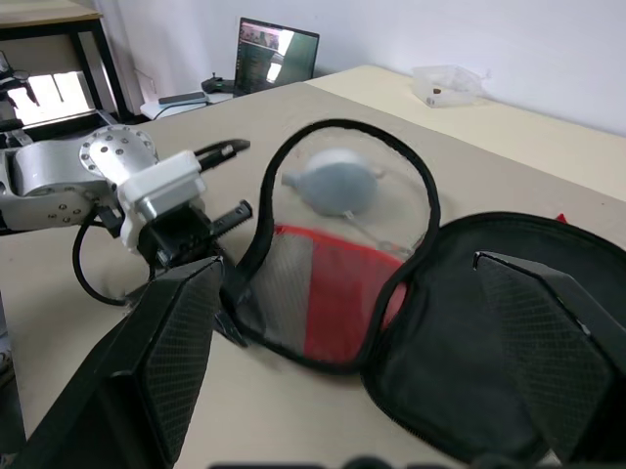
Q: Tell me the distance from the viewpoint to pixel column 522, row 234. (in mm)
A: Close to 393 millimetres.
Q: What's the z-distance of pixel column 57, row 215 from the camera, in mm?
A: Maybe 299 millimetres.
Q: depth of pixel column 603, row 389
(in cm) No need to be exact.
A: That's 6 centimetres.
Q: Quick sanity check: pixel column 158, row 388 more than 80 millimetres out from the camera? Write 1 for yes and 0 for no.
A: 0
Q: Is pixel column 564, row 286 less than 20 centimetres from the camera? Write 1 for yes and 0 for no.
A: 1
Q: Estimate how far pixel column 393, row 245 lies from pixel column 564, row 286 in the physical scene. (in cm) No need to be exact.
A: Best guess: 32 centimetres.
